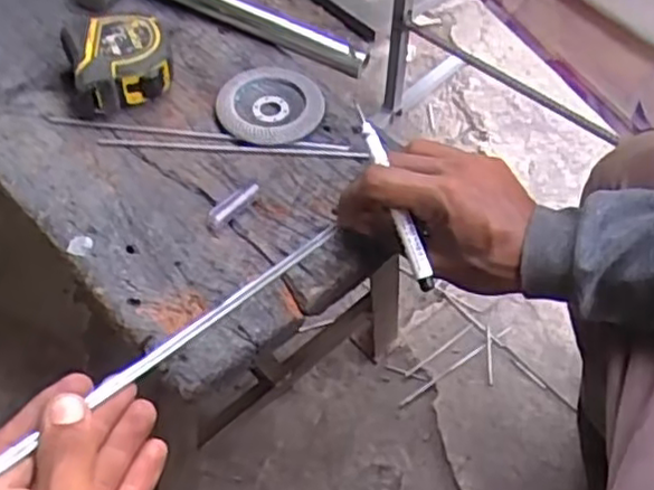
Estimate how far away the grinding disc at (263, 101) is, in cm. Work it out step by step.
Edges: (214, 106), (326, 106)
Real size parallel to the image plane ≈ 8.8 cm
Apparent size = 326 - 214 = 112 px
Focal length ≈ 730 px
Distance = focal length · real size / apparent size = 730 · 8.8 / 112 = 57.4 cm
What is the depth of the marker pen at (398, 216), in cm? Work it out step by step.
Edges: (358, 105), (427, 291)
Real size parallel to the image plane ≈ 12.5 cm
Apparent size = √((427 - 358)² + (291 - 105)²) = 198 px
Distance = focal length · real size / apparent size = 730 · 12.5 / 198 = 46.1 cm
